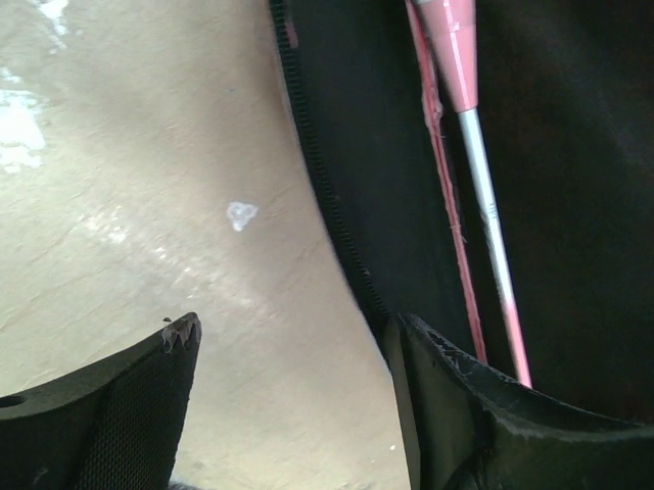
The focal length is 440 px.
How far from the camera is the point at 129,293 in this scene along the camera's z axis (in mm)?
241

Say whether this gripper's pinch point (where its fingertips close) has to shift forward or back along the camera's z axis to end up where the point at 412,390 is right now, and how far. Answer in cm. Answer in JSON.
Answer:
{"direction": "back", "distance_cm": 2.7}

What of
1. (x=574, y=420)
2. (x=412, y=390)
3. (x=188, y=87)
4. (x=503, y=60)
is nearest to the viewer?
(x=574, y=420)

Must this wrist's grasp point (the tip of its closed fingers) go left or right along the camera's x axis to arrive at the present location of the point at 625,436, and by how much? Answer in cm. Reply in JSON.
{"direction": "right", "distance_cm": 3.6}

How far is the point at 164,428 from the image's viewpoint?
109mm

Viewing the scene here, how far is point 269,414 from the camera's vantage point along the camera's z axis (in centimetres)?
31.0

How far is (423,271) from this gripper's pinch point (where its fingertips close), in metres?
0.075

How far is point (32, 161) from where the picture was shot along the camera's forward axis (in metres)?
0.201

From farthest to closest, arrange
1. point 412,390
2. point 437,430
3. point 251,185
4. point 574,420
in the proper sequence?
point 251,185 → point 412,390 → point 437,430 → point 574,420

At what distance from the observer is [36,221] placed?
210 millimetres

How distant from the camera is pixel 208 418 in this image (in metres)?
0.292

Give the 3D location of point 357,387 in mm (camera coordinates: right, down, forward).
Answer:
(23, 108, 331)

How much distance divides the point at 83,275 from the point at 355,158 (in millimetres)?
155

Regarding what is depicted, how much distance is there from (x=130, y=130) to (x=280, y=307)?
0.134 metres

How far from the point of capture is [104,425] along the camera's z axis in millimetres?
79

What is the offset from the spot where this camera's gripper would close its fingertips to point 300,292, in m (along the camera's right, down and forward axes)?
(-0.009, 0.004, 0.133)

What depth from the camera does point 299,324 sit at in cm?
29.0

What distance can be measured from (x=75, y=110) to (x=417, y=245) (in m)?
0.167

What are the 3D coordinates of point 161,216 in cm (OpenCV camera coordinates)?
(-8.7, -1.5, 23.1)

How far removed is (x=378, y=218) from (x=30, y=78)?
6.41 inches

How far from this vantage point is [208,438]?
29.9 cm

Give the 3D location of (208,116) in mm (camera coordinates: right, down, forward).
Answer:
(-59, -64, 221)

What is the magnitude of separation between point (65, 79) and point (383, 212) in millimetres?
153

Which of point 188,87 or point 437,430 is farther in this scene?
point 188,87

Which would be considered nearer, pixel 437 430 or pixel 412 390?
pixel 437 430

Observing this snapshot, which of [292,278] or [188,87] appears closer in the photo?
[188,87]

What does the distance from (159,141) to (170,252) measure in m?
0.060
